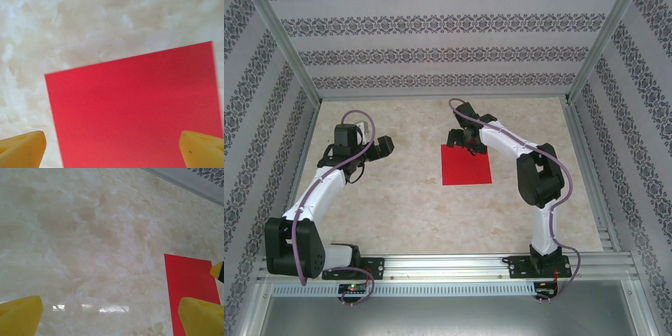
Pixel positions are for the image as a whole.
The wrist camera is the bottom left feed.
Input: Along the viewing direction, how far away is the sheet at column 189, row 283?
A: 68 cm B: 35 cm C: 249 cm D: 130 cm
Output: B
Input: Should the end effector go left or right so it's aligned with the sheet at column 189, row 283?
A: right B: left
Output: A
